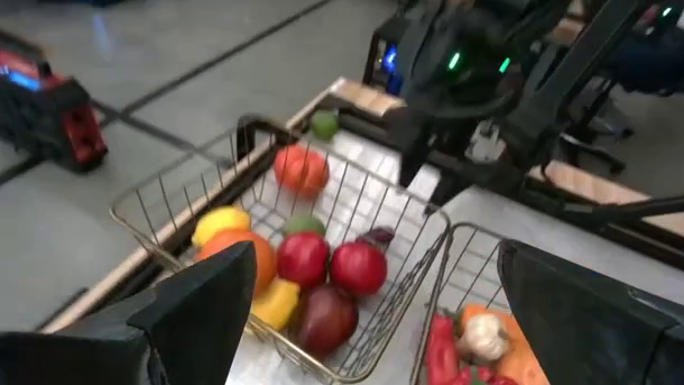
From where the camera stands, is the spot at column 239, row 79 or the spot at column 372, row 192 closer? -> The spot at column 372, row 192 is nearer.
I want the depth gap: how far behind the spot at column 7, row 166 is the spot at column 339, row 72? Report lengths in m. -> Close to 1.11 meters.
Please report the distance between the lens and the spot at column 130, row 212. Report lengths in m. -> The depth is 1.50 meters.
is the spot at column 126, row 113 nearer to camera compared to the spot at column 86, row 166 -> Nope
